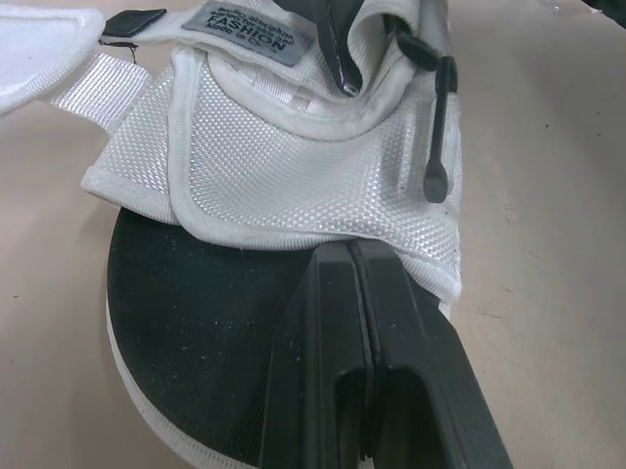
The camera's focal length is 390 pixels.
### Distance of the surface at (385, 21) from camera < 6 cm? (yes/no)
no

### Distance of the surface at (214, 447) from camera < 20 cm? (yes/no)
yes

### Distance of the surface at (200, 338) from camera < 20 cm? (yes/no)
yes

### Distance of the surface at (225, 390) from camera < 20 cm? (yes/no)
yes

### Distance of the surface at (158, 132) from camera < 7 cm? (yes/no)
no

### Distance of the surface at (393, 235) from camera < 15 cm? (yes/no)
yes

